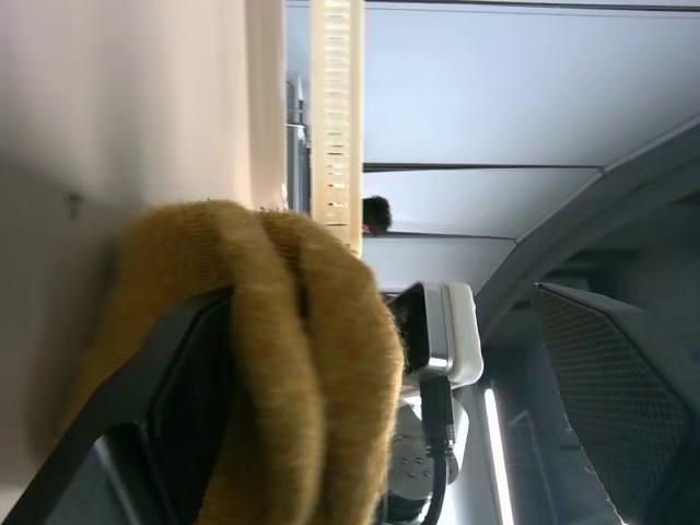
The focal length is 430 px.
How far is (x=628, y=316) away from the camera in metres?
0.072

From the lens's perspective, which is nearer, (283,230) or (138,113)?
(283,230)

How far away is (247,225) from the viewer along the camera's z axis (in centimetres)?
9.3

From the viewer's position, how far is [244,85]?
1.145 ft

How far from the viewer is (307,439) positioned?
0.071 meters

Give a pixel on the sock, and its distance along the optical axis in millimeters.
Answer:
(318, 329), 83 millimeters

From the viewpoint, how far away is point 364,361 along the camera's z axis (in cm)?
7.8

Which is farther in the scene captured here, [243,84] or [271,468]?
[243,84]

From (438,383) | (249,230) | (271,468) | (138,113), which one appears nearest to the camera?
(271,468)

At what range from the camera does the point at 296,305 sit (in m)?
0.085

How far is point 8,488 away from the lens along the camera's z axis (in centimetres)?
7.7

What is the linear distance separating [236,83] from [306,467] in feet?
1.008

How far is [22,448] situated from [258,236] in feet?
0.197

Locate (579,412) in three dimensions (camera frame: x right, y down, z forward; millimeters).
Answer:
(44, 29, 82)

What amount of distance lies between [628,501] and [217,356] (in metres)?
0.071

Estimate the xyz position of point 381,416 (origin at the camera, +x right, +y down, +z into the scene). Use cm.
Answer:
(0.5, 2.7, 7.6)

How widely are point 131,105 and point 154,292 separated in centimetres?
7.2

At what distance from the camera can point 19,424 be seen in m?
0.080
